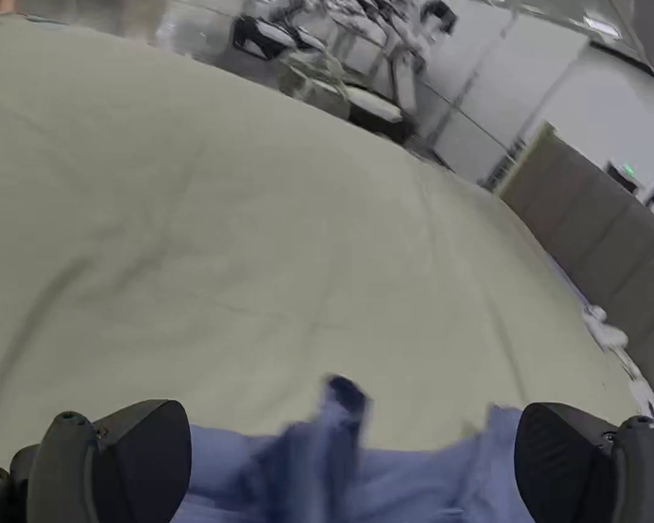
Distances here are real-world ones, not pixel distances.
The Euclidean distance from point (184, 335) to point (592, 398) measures 27 inches.
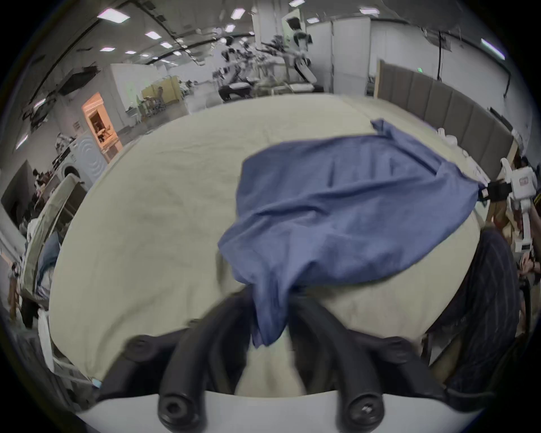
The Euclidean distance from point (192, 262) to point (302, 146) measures 12 inches.
